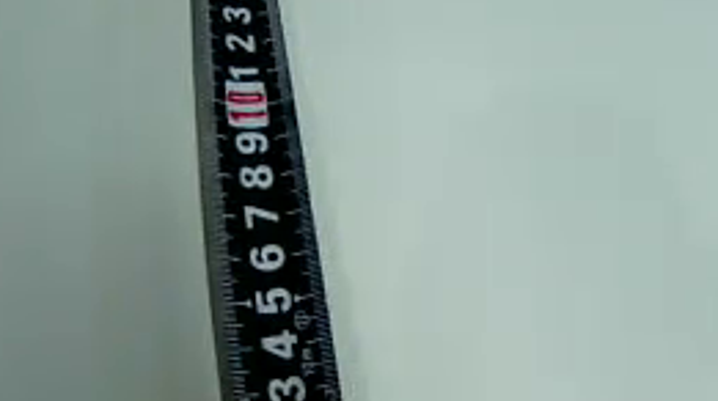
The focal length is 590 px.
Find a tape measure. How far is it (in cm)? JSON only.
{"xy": [270, 303], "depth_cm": 12.5}
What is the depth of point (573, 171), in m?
0.15
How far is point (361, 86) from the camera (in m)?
0.16
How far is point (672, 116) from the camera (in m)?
0.15
